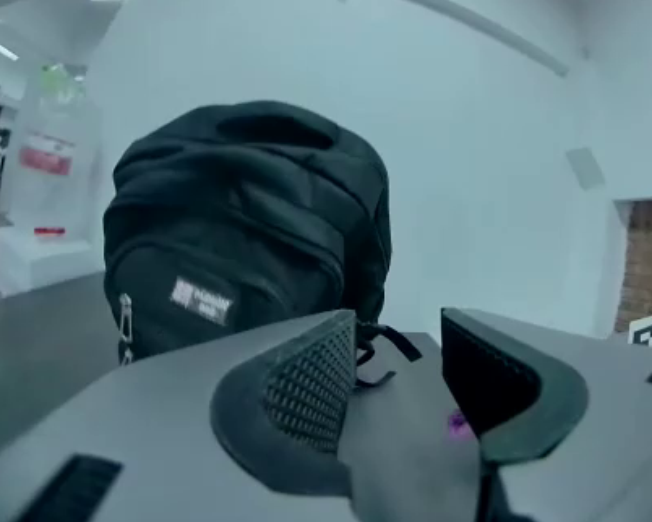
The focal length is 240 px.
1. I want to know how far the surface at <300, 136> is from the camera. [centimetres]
24.7
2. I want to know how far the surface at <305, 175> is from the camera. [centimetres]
22.2
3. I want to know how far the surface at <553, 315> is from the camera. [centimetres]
87.9
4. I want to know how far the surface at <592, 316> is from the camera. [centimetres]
72.9
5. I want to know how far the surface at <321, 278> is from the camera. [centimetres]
22.0
